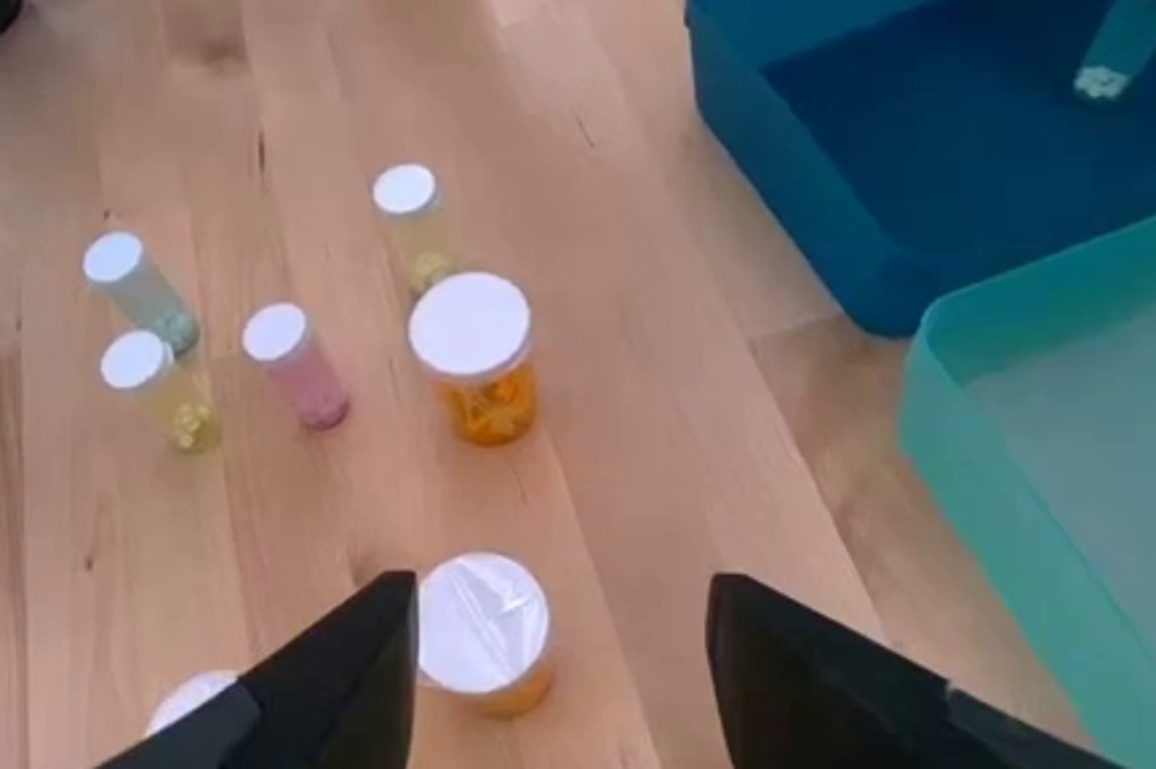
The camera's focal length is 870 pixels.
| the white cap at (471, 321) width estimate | 4 cm |
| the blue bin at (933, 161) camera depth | 40 cm |
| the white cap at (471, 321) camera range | 32 cm |
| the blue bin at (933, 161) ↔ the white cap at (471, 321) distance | 24 cm |
